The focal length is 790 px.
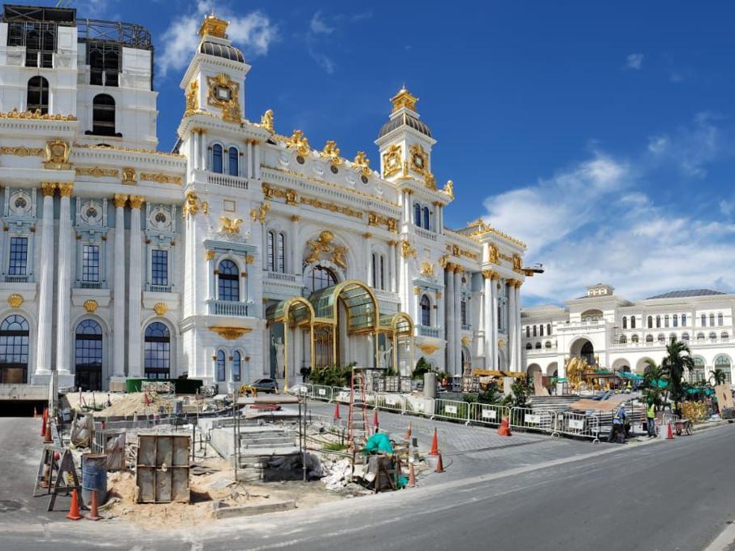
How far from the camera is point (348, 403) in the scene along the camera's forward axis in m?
39.3

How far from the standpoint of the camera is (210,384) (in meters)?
47.0

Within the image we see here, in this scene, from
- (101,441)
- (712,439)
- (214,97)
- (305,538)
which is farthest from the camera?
(214,97)

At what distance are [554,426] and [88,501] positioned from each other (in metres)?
21.3

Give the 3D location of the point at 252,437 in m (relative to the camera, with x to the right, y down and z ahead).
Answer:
(-3.23, 4.58, 22.33)

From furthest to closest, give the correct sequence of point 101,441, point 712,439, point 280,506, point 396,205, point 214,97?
point 396,205 > point 214,97 > point 712,439 > point 101,441 > point 280,506

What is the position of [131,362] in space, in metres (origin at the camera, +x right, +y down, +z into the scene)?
(-14.11, 5.19, 47.42)

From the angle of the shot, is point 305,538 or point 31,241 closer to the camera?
point 305,538

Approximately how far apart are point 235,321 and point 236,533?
110 feet

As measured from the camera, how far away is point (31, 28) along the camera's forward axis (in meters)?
56.7

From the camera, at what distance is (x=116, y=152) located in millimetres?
48818

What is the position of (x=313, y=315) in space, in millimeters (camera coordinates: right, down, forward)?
(-3491, 2557, 50790)

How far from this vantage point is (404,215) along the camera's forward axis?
204 feet

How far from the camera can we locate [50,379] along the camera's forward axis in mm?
44295

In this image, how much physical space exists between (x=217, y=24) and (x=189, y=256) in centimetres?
1590

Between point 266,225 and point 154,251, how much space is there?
744 cm

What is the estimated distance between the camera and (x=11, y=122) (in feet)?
153

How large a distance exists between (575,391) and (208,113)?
35160 millimetres

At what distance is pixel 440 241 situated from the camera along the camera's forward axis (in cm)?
6515

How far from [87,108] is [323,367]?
24849 mm

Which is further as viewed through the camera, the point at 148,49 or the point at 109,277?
the point at 148,49

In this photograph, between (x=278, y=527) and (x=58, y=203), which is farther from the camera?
(x=58, y=203)

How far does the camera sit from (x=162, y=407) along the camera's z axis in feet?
105
